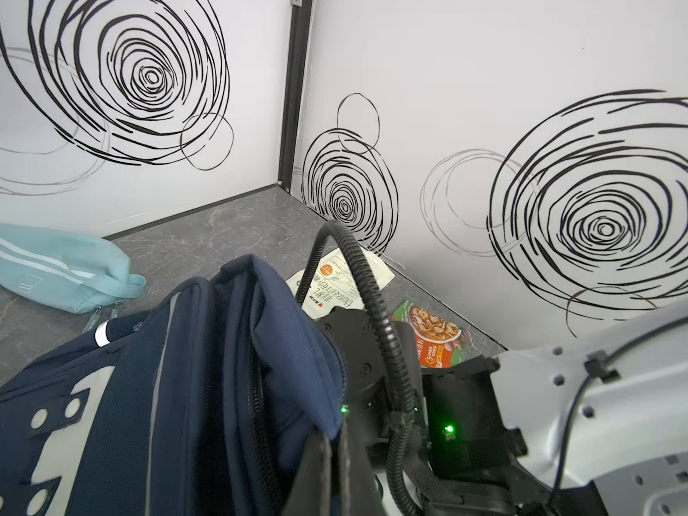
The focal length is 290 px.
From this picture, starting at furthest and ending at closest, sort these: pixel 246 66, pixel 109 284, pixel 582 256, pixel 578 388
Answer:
pixel 246 66 > pixel 582 256 > pixel 109 284 > pixel 578 388

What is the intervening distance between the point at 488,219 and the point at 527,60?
0.23 m

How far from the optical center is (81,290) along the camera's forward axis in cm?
39.3

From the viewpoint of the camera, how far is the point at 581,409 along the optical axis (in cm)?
14.3

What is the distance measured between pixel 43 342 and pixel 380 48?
2.292ft

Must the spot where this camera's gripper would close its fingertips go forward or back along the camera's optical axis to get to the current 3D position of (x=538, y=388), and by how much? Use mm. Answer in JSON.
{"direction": "forward", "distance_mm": 70}

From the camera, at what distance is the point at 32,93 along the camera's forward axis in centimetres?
39.3

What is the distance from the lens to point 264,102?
680mm

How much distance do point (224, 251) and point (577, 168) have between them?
612mm

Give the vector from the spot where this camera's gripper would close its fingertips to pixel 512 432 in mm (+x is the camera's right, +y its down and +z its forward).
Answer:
(95, 37, 66)

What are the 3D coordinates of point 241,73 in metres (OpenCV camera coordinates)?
(-0.215, -0.360, 0.602)

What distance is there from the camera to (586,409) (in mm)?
142

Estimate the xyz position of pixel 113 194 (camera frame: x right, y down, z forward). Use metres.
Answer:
(-0.434, -0.111, 0.529)

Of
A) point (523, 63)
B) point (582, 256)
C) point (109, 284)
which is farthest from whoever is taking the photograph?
point (582, 256)

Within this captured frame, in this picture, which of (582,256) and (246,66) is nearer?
(582,256)

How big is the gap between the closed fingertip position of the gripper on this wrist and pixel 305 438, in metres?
0.009

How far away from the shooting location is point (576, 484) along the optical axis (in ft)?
0.47

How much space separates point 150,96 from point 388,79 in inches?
17.22

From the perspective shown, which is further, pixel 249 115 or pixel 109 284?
pixel 249 115

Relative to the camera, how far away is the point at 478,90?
0.49m

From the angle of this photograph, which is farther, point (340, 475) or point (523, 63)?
point (523, 63)

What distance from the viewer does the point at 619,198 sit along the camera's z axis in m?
0.43

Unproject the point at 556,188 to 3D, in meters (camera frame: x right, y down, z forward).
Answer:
(0.336, -0.103, 0.470)

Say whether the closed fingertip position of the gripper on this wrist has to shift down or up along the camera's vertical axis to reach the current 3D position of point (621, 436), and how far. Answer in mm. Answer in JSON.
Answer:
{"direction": "down", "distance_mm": 22}

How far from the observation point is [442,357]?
19.14 inches

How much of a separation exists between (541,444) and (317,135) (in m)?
0.72

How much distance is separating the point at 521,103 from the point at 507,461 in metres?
0.48
